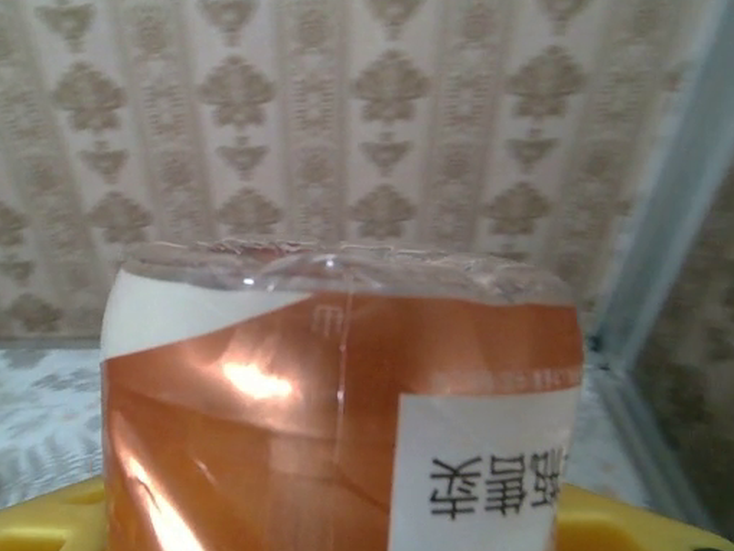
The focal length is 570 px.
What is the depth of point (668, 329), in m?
0.597
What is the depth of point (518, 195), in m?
0.582
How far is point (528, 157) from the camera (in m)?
0.556
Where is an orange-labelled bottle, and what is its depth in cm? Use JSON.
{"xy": [258, 450], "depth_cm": 5.6}
